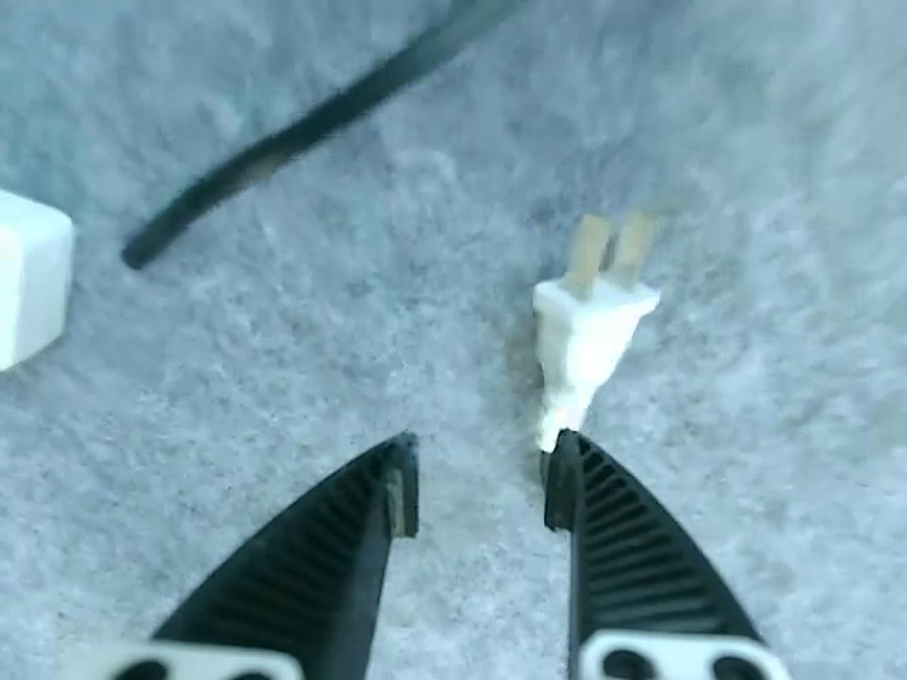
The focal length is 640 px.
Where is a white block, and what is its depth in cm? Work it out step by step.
Pixel: (26, 298)
Opposite edges: (38, 203), (38, 352)
Span in pixels = 352 − 203 = 149 px
Physical span ≈ 3.0 cm
Depth = focal length × physical span ÷ span in pixels = 640 × 3.0 ÷ 149 = 12.9 cm
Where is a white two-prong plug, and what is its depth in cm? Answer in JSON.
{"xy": [594, 333], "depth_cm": 12.8}
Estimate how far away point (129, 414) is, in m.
0.15
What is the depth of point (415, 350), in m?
0.14
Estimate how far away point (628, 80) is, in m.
0.12
